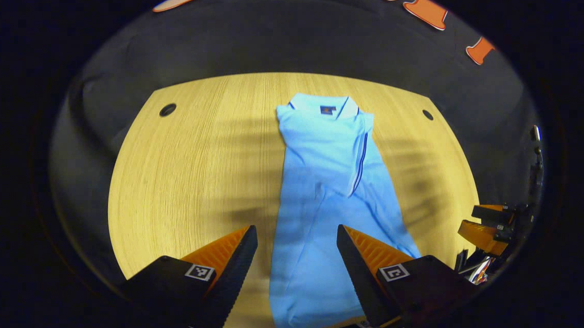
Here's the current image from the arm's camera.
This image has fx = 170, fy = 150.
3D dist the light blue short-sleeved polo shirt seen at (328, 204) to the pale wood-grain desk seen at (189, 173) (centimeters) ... 27
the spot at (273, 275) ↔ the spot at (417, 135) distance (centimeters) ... 52
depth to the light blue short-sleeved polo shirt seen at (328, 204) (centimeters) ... 26
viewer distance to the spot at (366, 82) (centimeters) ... 47
